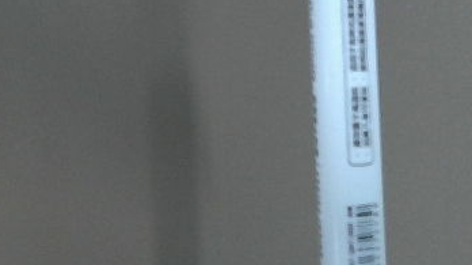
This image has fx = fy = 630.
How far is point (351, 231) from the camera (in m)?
0.134
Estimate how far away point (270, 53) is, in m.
0.249
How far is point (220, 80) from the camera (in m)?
0.246
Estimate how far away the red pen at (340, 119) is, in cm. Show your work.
Real size ≈ 1.4 cm
Edges: (316, 120), (379, 118)
Size in the image = sqrt((379 - 316)^2 + (120 - 118)^2) = 63 px
Depth = focal length * real size / size in the image = 630 * 1.4 / 63 = 14.0 cm
